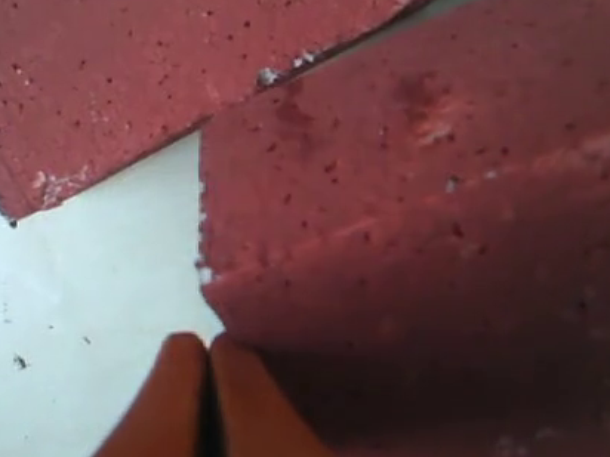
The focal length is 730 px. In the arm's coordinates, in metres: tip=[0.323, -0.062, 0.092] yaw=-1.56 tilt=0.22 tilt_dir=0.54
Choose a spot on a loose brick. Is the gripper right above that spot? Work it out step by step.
Loose brick: at (440, 317)
Spot straight below the gripper: (242, 242)
Gap right in the picture ≈ 0.033 m
Gap up in the picture ≈ 0.018 m (as if seen from straight overhead; perspective puts the point's pixel below the landing spot)
Picture right, in the arm's axes = (cos(yaw), sin(yaw)) = (cos(-1.56), sin(-1.56)) = (0.011, -1.000)
Picture up, in the arm's axes = (-sin(yaw), cos(yaw)) = (1.000, 0.011)
Move = gap right × picture right + gap up × picture up = 0.033 × (0.011, -1.000) + 0.018 × (1.000, 0.011) = (0.018, -0.033) m
Target = tip + move = (0.323, -0.062) + (0.018, -0.033) = (0.341, -0.095) m
Distance to move = √(0.018² + (-0.033)²) = 0.038 m
Lined up (within 0.02 m)? 0.038 ≥ 0.02, so no
